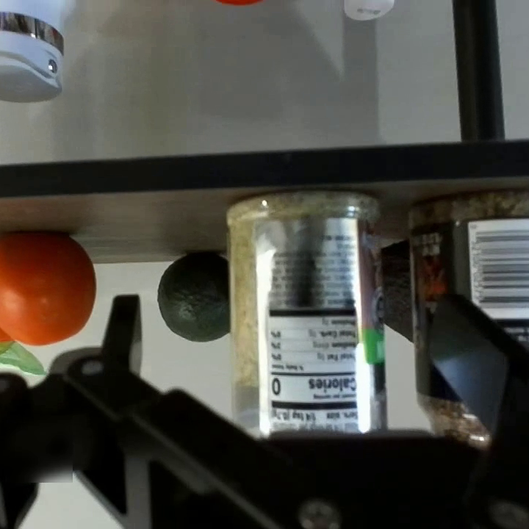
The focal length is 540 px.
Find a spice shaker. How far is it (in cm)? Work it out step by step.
Pixel: (306, 272)
Opposite edges: (231, 315), (381, 310)
Apparent span = sqrt((381 - 231)**2 + (315 - 310)**2) = 150 px
Real span ~ 5.0 cm
Depth = focal length * real span / apparent span = 540 * 5.0 / 150 = 18.0 cm
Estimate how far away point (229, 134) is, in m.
0.59
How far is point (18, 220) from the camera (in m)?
0.23
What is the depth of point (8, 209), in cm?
20.4
